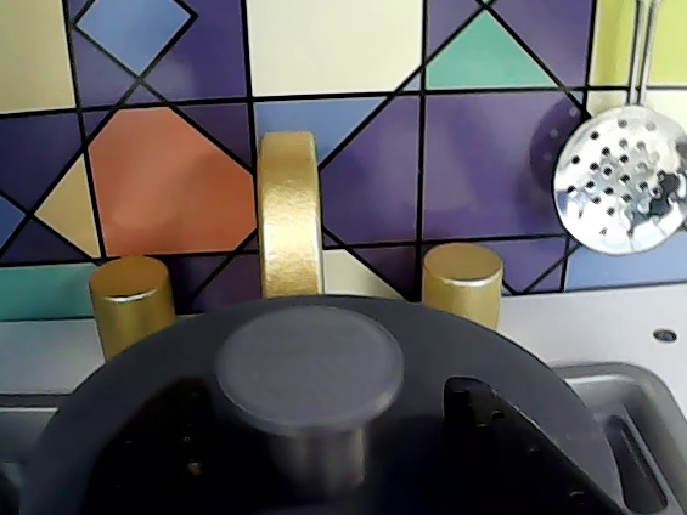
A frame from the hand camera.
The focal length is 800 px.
Pick the nearer of the skimmer at (626, 186) and the gold faucet at (291, 211).
Answer:
The gold faucet.
Find the distance between the surface at (187, 239) and the camera. Measure in millimeters.
Answer:
288 millimetres.
Which sits in front relative to the camera, the surface at (456, 167) or the surface at (280, 176)?
Answer:
The surface at (280, 176).
Kindly provide the distance between the surface at (280, 176) and the gold faucet at (291, 211). Measure in millimeters.
Answer:
10 millimetres.
Who is nearer to the camera, the surface at (245, 286) or the surface at (334, 420)?
Answer:
The surface at (334, 420).
Quick one: depth of the surface at (463, 133)? Measure in millimeters.
Answer:
271 millimetres.
What's the camera's distance to the surface at (405, 228)? Measure in millimeters.
Answer:
288 millimetres.
